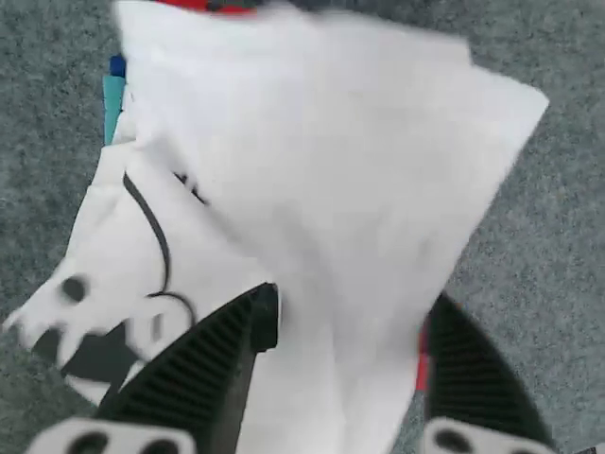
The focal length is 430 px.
[request] Under 25 inches from the camera, the spot at pixel (563,116)?
[reply] Yes.
[request] Answer this for the image: the spot at pixel (449,336) closer to the camera than the spot at pixel (470,396)?
[reply] No.
[request] is the spot at pixel (5,388) closer than 12 inches to the camera
[reply] Yes.
[request] So which is further, the spot at pixel (251,57) or the spot at pixel (213,420)?
[reply] The spot at pixel (251,57).
[request] Less than 19 inches between the lens and the spot at pixel (134,87)?
[reply] Yes.
[request] what's the real distance the spot at pixel (449,336) to the spot at pixel (213,420)
Roughly is fine. Don't use digits.
[reply] Two inches.
